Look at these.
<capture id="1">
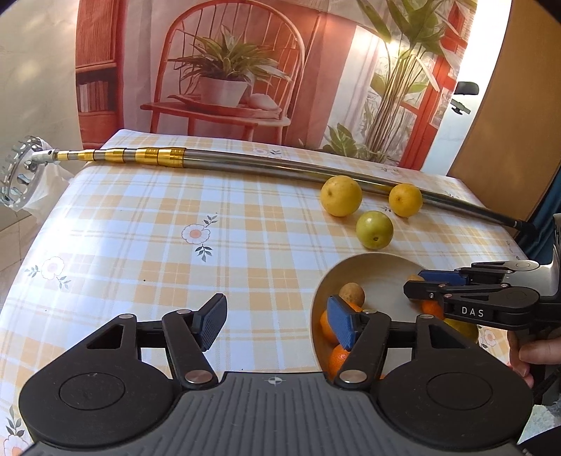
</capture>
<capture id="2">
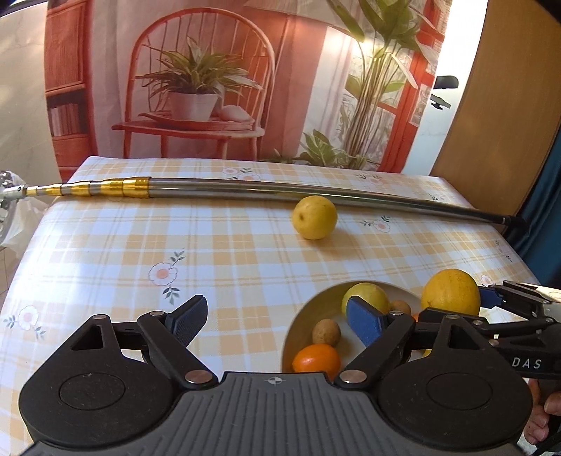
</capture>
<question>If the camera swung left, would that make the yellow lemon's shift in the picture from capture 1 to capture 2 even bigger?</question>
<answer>No</answer>
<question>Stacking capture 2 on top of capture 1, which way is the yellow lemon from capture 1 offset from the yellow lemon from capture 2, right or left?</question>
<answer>Right</answer>
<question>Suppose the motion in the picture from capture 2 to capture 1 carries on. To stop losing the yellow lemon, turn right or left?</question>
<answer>Right</answer>
